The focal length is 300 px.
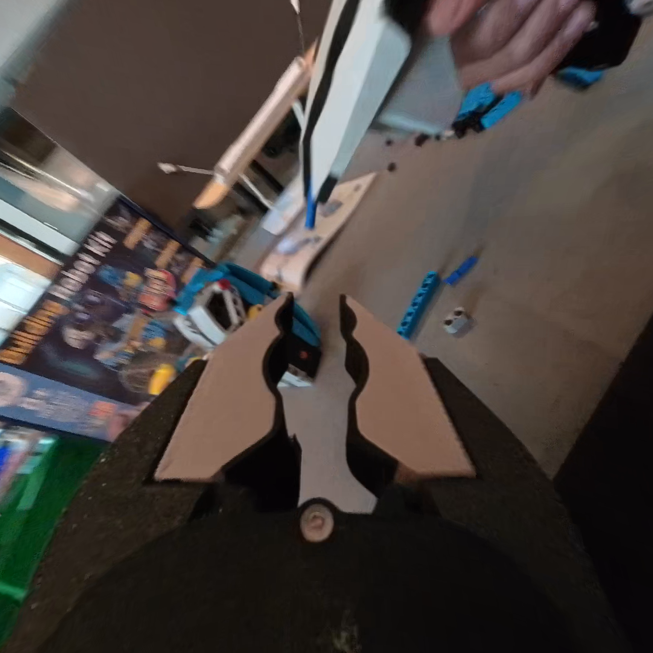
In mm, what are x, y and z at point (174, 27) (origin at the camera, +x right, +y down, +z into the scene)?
(-216, -424, 424)

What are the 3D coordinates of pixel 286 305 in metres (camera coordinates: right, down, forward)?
(-0.017, -0.009, 0.124)

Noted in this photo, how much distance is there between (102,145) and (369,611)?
1.997 ft

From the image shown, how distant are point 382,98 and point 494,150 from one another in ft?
0.625

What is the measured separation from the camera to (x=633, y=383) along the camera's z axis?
0.109 meters

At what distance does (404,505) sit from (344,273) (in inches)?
10.81

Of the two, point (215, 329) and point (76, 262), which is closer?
point (215, 329)

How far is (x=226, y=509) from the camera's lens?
0.058m

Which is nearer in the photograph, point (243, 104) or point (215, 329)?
point (215, 329)

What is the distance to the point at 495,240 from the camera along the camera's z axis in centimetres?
20.4

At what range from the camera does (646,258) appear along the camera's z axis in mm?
140

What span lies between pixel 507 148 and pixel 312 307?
0.708 feet

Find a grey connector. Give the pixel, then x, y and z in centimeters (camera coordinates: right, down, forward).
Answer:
(458, 322), at (7.9, -0.3, 18.5)

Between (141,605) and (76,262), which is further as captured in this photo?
(76,262)

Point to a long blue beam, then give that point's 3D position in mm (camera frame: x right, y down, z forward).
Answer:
[418, 305], at (63, -15, 212)

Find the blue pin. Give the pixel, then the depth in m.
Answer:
[309,209], 0.144 m

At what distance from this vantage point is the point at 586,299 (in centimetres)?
14.9

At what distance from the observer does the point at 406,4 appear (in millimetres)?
99

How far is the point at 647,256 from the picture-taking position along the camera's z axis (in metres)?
0.140

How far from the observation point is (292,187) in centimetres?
62.4
